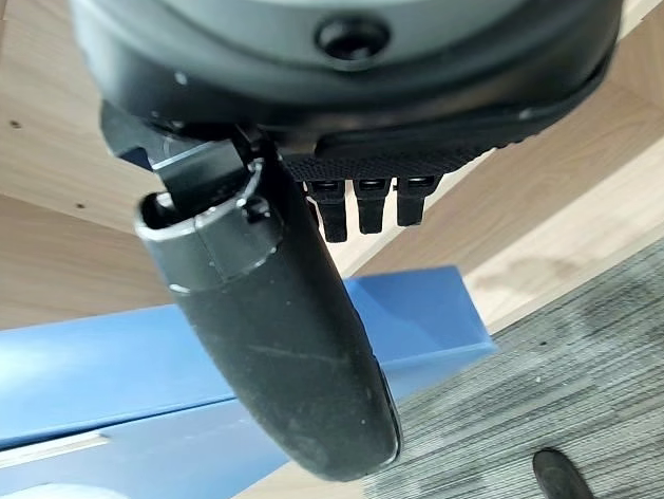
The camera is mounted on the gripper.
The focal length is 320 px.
- depth check: point (107, 479) vs point (490, 449), which is farther
- point (490, 449)
- depth of point (31, 347)
- 12 centimetres
- Distance, point (247, 71) to point (31, 347)?
- 14 centimetres
- depth from camera for point (527, 256)
- 54 centimetres
- Compute the depth of point (201, 437) in camera coordinates.
- 15 centimetres
- Estimate the camera's range to point (247, 71).
- 5 centimetres
